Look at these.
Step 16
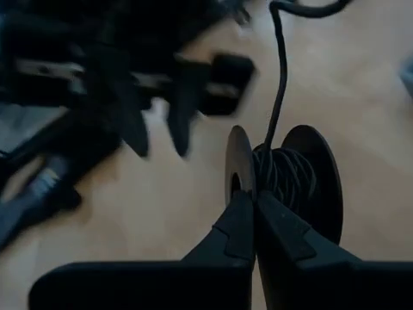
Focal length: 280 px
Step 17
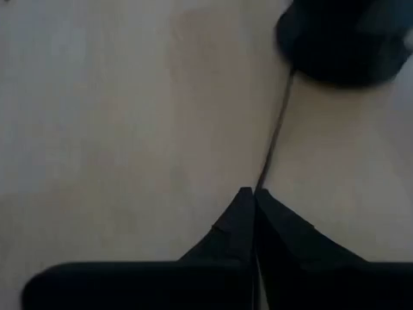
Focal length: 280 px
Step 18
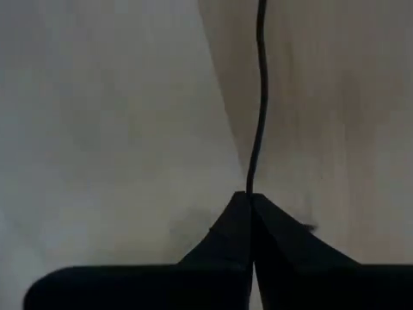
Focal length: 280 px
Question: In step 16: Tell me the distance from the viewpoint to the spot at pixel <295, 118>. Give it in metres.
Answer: Approx. 0.264 m.

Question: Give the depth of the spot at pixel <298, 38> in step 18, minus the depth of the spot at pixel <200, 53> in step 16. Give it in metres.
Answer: -0.390 m.

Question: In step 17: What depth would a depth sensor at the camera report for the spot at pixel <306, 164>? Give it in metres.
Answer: Approx. 0.102 m.

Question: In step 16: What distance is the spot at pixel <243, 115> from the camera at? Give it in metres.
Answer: Approx. 0.308 m.

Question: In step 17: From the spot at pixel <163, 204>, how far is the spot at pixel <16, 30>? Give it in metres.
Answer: Approx. 0.120 m.

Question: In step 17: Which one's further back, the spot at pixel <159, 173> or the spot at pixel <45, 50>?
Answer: The spot at pixel <45, 50>.

